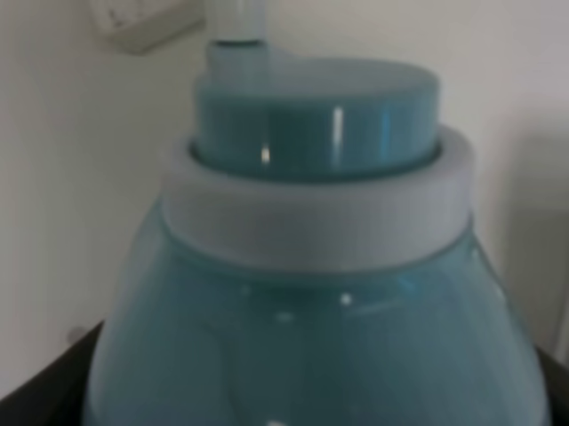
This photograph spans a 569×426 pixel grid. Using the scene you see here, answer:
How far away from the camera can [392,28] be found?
216mm

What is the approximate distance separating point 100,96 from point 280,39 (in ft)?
0.296

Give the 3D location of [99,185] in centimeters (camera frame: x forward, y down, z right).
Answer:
(25.8, -1.5, -8.8)

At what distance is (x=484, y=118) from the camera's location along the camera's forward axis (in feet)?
0.683

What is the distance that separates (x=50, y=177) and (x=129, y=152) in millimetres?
44

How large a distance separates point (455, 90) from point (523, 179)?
0.043m

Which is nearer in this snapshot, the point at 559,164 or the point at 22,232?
the point at 559,164

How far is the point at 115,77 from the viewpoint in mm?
248

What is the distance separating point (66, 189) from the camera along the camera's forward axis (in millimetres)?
262

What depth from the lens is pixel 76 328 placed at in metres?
0.272

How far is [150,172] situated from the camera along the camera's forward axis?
251 mm

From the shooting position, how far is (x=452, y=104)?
21.1 cm

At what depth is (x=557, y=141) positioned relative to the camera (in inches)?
7.99

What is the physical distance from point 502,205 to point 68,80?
0.201 m

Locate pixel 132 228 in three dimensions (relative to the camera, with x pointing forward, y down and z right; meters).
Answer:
(0.258, 0.006, -0.072)

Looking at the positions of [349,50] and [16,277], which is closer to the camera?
[349,50]

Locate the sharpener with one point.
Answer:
(311, 266)
